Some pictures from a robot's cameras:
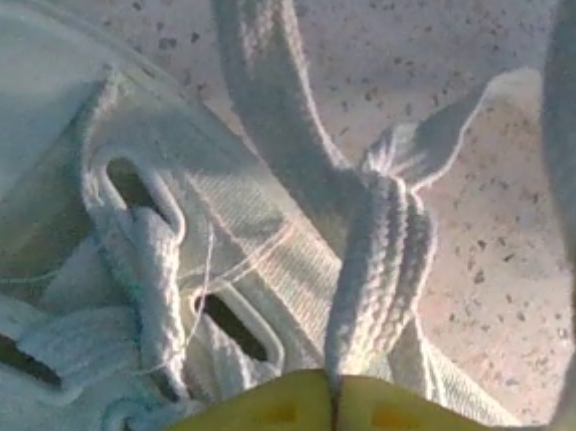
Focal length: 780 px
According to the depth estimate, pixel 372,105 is 227 mm from the camera.
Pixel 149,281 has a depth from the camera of 148 mm.
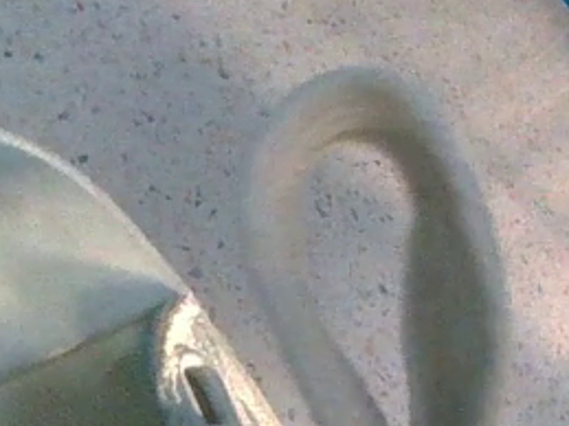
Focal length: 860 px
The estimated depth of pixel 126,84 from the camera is 245 mm.
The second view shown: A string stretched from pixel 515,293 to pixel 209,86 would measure 140 mm.
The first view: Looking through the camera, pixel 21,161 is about 148 mm away.
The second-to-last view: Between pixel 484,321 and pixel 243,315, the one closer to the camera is pixel 243,315.
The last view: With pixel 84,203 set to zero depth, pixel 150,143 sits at 97 mm.
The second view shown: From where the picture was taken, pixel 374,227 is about 285 mm away.
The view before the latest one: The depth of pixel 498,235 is 238 mm.
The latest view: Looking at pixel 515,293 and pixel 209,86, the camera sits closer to pixel 209,86.
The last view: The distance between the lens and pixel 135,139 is 234 mm.
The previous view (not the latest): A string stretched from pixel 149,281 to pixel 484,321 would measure 123 mm.
